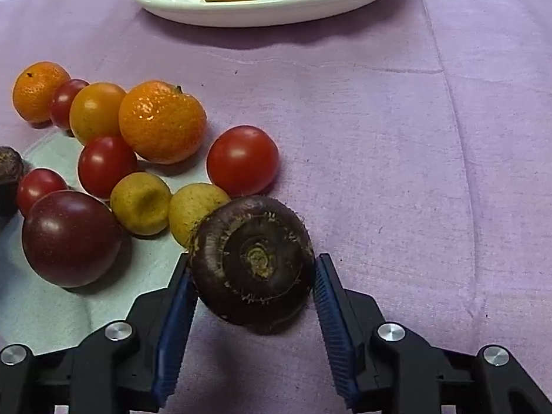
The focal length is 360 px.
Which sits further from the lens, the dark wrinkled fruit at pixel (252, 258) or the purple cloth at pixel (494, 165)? the purple cloth
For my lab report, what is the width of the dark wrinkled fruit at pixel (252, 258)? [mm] approx. 39 mm
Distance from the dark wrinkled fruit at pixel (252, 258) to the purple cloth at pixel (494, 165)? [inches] approx. 5.0 in
